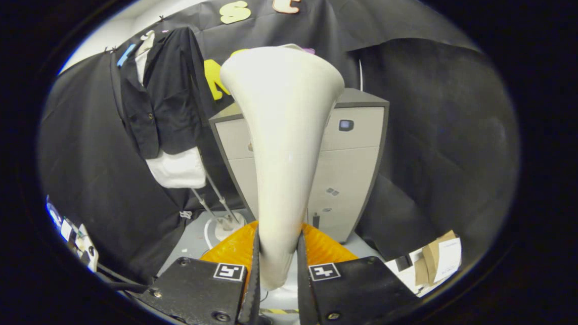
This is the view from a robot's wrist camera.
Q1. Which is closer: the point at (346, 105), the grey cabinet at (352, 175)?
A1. the point at (346, 105)

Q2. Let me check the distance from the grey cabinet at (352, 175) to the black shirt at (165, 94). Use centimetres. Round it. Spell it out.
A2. seventy-five centimetres

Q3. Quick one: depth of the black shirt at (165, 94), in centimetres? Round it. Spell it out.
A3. forty centimetres

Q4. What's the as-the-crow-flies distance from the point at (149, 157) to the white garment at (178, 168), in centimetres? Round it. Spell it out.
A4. sixteen centimetres

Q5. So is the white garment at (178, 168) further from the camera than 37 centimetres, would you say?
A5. yes

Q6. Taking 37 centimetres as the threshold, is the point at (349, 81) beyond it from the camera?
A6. yes

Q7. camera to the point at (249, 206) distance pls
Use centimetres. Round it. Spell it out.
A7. sixty-five centimetres

